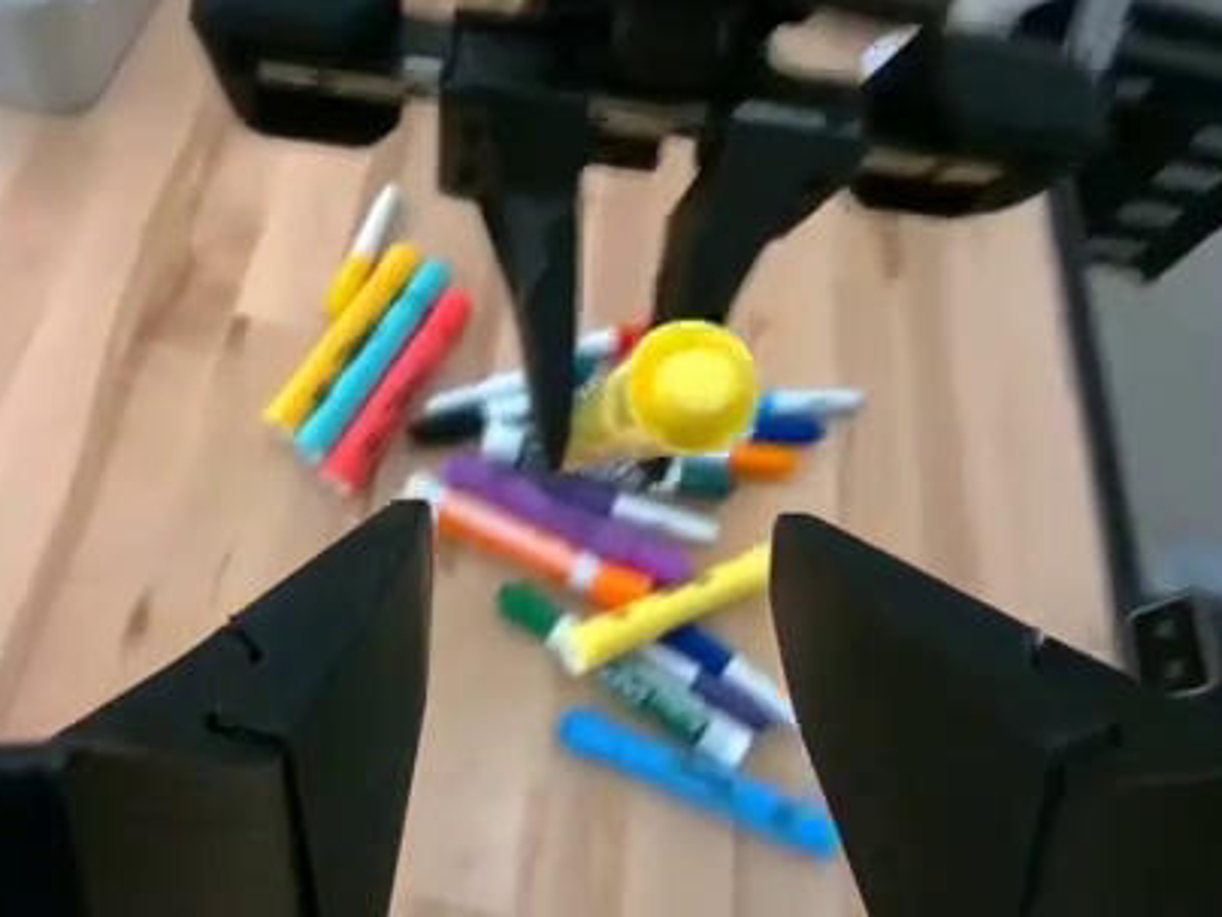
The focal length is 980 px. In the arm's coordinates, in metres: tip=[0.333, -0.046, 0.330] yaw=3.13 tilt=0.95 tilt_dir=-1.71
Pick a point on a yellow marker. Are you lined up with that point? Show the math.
Yellow marker: at (291, 404)
Spot straight below the gripper: (408, 896)
Gap right in the image ≈ -0.067 m
Gap up in the image ≈ 0.197 m
Image right, in the arm's axes = (cos(yaw), sin(yaw)) = (cos(3.13), sin(3.13)) = (-1.000, 0.012)
Image up, in the arm's axes = (-sin(yaw), cos(yaw)) = (-0.012, -1.000)
Move = gap right × image right + gap up × image up = -0.067 × (-1.000, 0.012) + 0.197 × (-0.012, -1.000) = (0.065, -0.198) m
Target = tip + move = (0.333, -0.046) + (0.065, -0.198) = (0.398, -0.244) m
Length of the move = √(0.065² + (-0.198)²) = 0.208 m
Lined up (within 0.02 m)? 0.208 ≥ 0.02, so no
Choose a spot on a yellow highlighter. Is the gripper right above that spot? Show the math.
Yellow highlighter: at (636, 624)
Spot straight below the gripper: (408, 896)
Gap right in the image ≈ 0.085 m
Gap up in the image ≈ 0.098 m
Image right, in the arm's axes = (cos(yaw), sin(yaw)) = (cos(3.13), sin(3.13)) = (-1.000, 0.012)
Image up, in the arm's axes = (-sin(yaw), cos(yaw)) = (-0.012, -1.000)
Move = gap right × image right + gap up × image up = 0.085 × (-1.000, 0.012) + 0.098 × (-0.012, -1.000) = (-0.086, -0.097) m
Target = tip + move = (0.333, -0.046) + (-0.086, -0.097) = (0.247, -0.143) m
Length of the move = √((-0.086)² + (-0.097)²) = 0.130 m
Lined up (within 0.02 m)? 0.130 ≥ 0.02, so no
